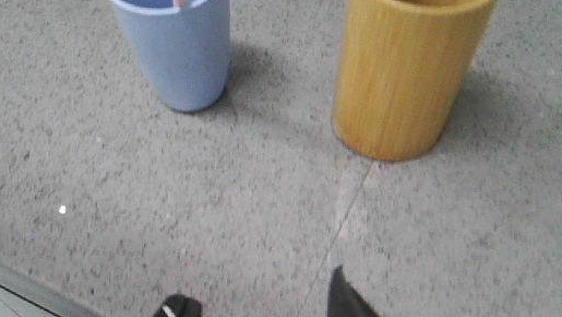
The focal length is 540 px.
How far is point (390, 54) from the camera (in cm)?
29.8
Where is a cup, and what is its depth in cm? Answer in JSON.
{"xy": [180, 45], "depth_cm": 34.1}
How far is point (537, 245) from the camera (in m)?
0.34
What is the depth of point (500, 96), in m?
0.41
